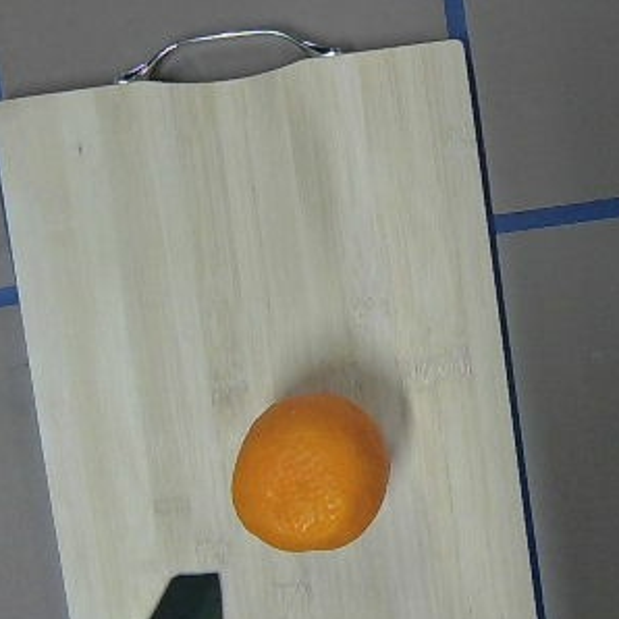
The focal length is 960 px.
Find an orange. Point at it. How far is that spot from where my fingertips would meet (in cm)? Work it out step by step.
Where the fingertips would meet: at (508, 596), depth: about 16.0 cm
Orange: at (310, 468), depth: about 42.1 cm
Forward = object depth - fingertip depth = 42.1 - 16.0 = 26.1 cm
Right of the fingertips: about -6.6 cm
Down from the fingertips: about 3.7 cm
Distance = sqrt(forward^2 + right^2 + down^2) = sqrt(26.1^2 + (-6.6)^2 + 3.7^2) = 27.2 cm
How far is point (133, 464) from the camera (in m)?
0.492
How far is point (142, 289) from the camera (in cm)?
48.7
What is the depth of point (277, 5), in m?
0.487
